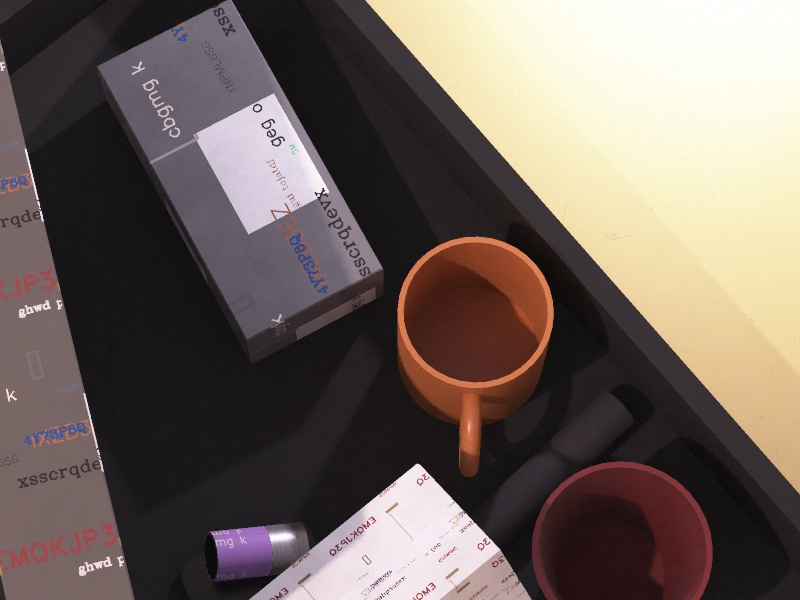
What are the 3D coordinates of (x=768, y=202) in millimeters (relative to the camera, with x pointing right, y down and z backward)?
(203, -54, -1498)

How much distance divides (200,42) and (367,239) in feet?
0.46

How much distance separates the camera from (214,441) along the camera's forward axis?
1.46m

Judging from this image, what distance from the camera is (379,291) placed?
57.83 inches

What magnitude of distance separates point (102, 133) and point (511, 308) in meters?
0.25

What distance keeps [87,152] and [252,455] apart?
19.4 centimetres

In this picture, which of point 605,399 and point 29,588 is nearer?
point 29,588

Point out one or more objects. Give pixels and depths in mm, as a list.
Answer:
- battery (254, 551): 1405 mm

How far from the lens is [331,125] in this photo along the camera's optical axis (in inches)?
59.26

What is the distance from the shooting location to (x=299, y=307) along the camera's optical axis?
4.664ft

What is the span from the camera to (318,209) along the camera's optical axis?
1.44 metres

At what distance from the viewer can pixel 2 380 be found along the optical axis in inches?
47.38

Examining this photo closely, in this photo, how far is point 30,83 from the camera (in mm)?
1511

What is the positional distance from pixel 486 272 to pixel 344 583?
211mm

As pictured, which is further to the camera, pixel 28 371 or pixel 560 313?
pixel 560 313

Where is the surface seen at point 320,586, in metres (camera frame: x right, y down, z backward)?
(-0.039, 0.139, -1.322)

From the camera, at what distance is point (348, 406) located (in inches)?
57.72
